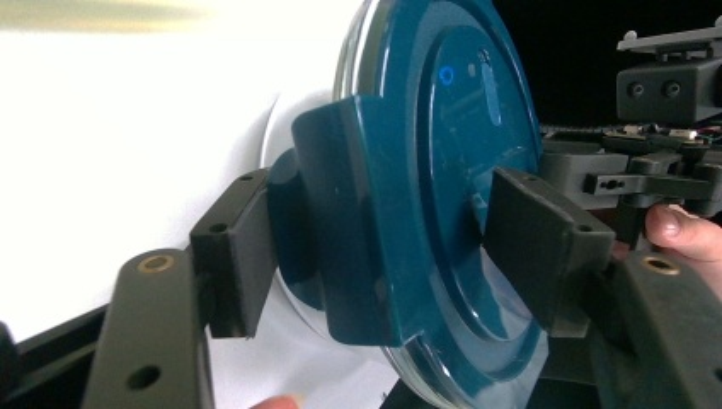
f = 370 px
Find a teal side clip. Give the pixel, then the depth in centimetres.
(356, 196), 7.9 cm

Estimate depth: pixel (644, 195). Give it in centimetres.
16.3 cm

